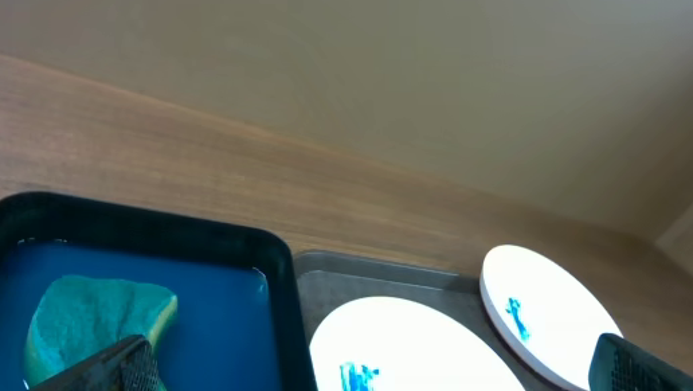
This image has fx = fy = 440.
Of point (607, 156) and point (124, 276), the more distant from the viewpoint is point (607, 156).
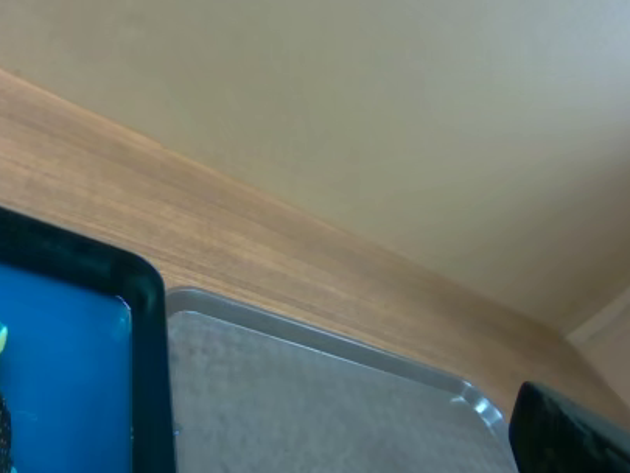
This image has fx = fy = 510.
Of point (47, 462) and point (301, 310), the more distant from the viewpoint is point (301, 310).
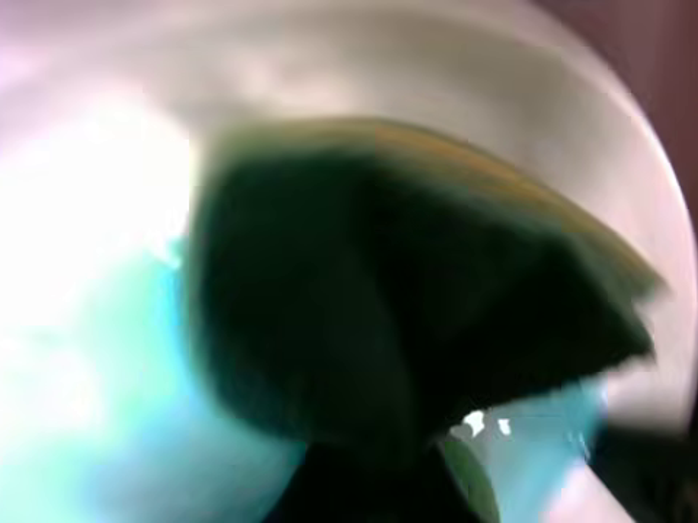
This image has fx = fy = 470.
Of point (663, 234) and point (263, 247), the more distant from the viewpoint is point (663, 234).
